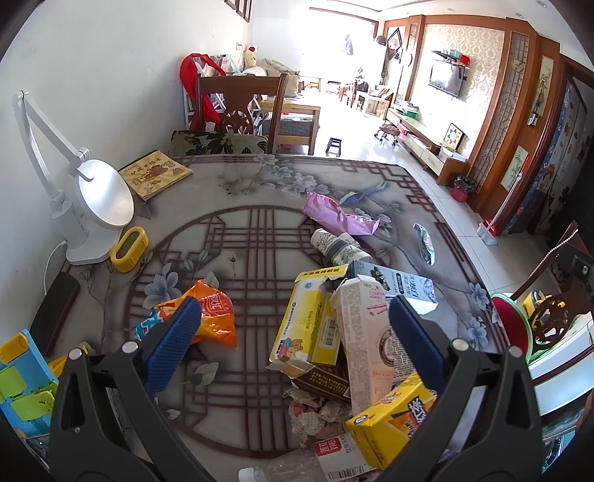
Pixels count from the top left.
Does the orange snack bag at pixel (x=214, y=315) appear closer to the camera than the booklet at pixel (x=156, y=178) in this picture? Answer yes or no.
yes
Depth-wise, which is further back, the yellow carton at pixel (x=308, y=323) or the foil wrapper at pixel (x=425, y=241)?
the foil wrapper
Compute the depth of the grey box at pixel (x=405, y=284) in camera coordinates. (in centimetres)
29.5 cm
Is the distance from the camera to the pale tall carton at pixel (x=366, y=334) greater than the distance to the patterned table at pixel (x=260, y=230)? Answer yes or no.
no
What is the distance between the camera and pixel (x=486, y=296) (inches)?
13.1 in
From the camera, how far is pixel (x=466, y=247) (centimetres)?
155.3 cm
